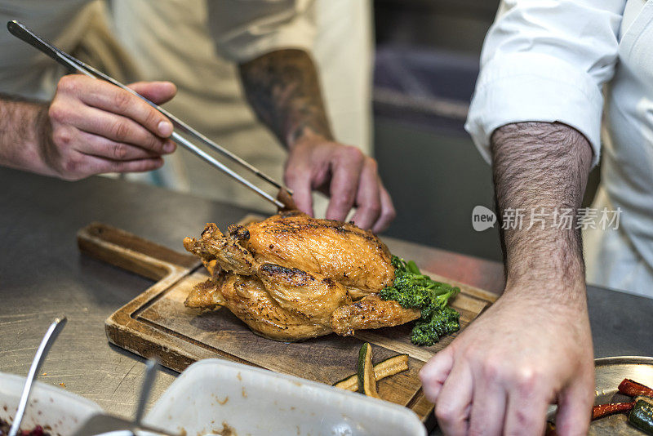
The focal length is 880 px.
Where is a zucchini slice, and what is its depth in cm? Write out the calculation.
Position in the image: (378, 371)
Endpoints: (336, 387), (407, 359)
Size in pixels = √((407 - 336)² + (387 - 359)²) = 76 px
True size ≈ 6.3 cm
Distance = focal length × true size / size in pixels = 880 × 6.3 / 76 = 72.9 cm
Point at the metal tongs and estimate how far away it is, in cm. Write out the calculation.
Position in the image: (175, 122)
Endpoints: (9, 22), (290, 201)
Size in pixels = √((290 - 9)² + (201 - 22)²) = 333 px
True size ≈ 30.8 cm
Distance = focal length × true size / size in pixels = 880 × 30.8 / 333 = 81.4 cm
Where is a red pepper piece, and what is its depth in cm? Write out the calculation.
Position in the image: (610, 409)
Endpoints: (592, 413), (634, 404)
Size in pixels = √((634 - 592)² + (413 - 404)²) = 43 px
True size ≈ 3.4 cm
Distance = focal length × true size / size in pixels = 880 × 3.4 / 43 = 69.6 cm
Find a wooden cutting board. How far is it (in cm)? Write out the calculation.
Position in the image: (234, 337)
Endpoints: (81, 249), (424, 363)
Size in pixels = √((424 - 81)² + (363 - 249)²) = 361 px
True size ≈ 31.4 cm
Distance = focal length × true size / size in pixels = 880 × 31.4 / 361 = 76.5 cm
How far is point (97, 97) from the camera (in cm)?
79.9
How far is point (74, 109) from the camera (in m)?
0.804
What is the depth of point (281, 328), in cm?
74.0
